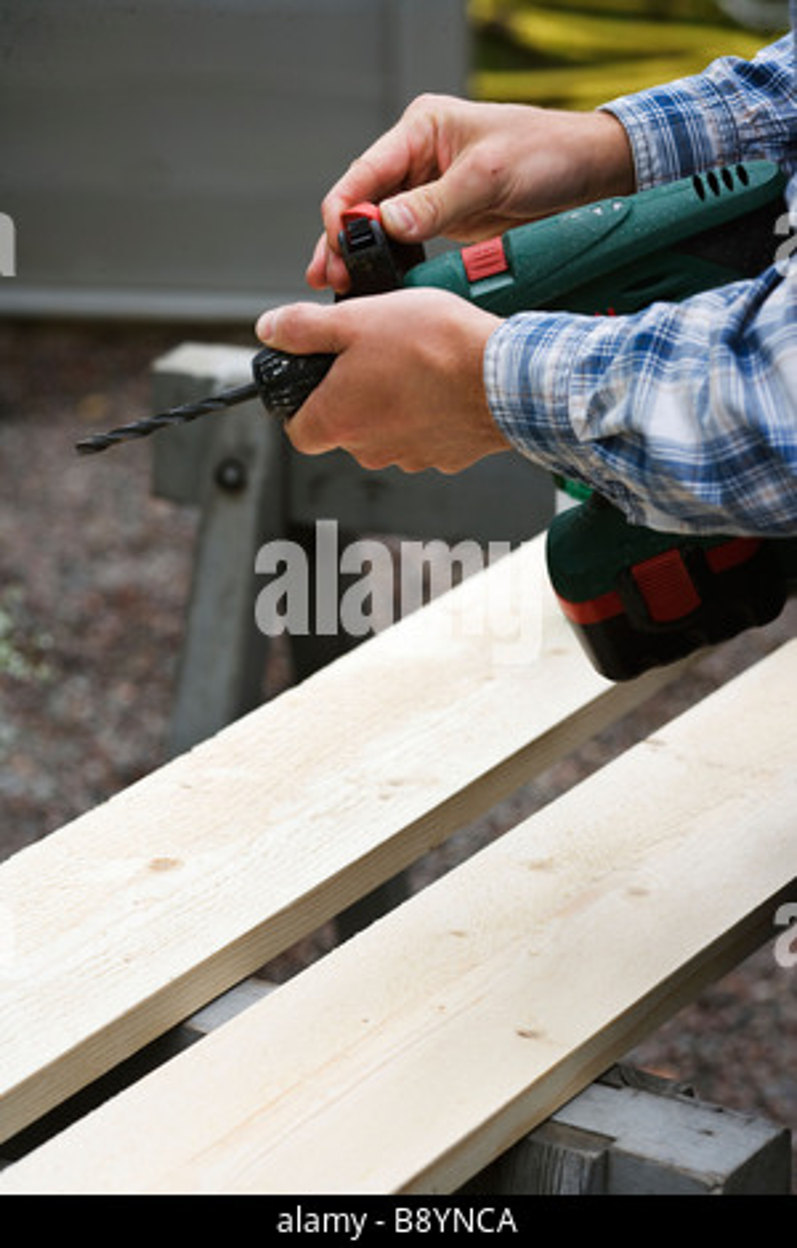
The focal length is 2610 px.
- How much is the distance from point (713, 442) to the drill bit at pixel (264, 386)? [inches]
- Roughly 7.1 in in a straight line.
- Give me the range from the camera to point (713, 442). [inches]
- That's 32.1 in.
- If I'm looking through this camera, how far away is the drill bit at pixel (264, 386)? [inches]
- Roughly 36.1 in.
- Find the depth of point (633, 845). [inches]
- About 37.9 in from the camera.
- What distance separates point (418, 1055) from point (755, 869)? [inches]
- About 6.4 in.
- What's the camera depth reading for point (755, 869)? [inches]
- I'd say 37.1 in.
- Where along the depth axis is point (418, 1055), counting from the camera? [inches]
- 33.4 in.
